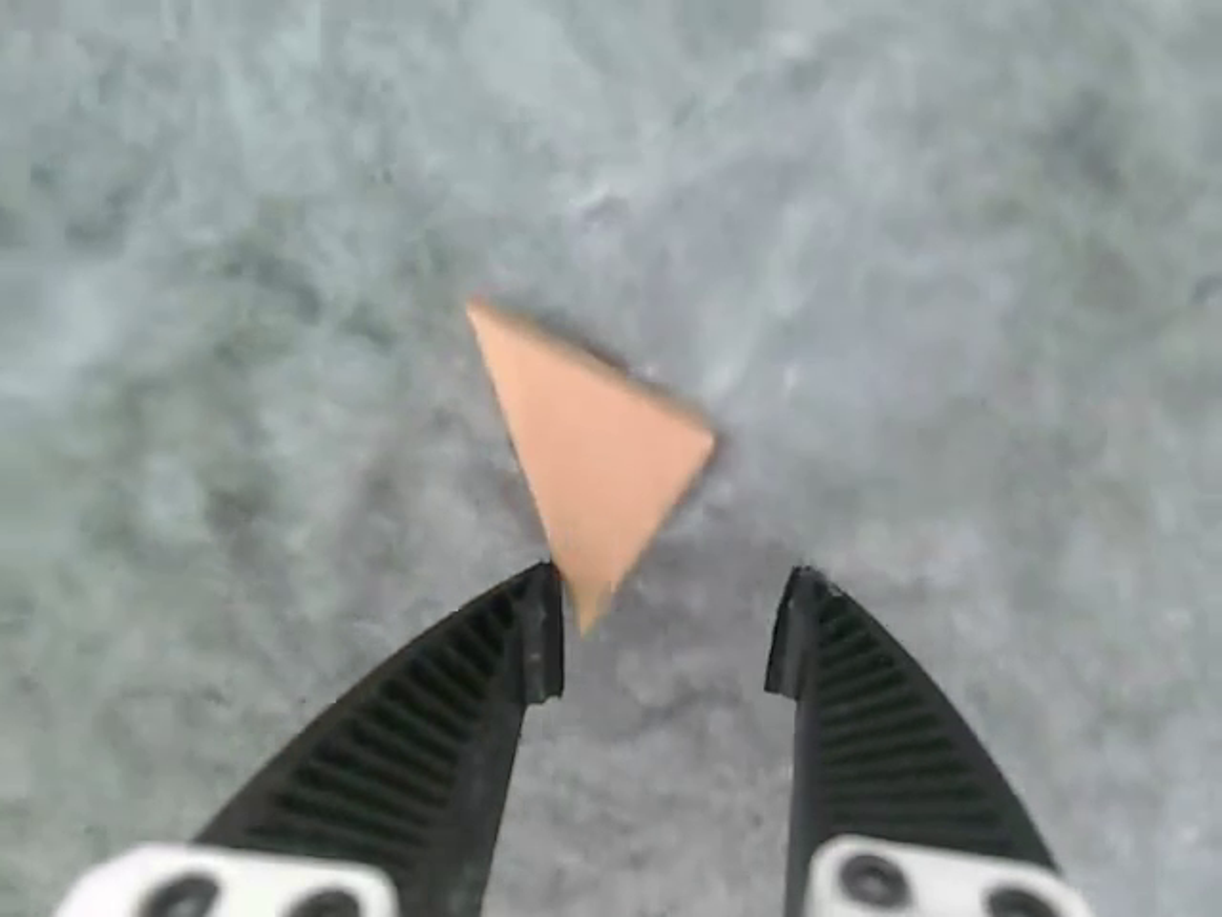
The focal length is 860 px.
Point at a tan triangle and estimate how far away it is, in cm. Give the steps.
Pixel: (594, 447)
Opposite edges: (522, 468), (695, 408)
Apparent span = √((695 - 522)² + (468 - 408)²) = 183 px
Physical span ≈ 2.6 cm
Distance = focal length × physical span / apparent span = 860 × 2.6 / 183 = 12.2 cm
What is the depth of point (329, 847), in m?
0.08
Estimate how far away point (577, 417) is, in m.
0.11
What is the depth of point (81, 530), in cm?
11.8
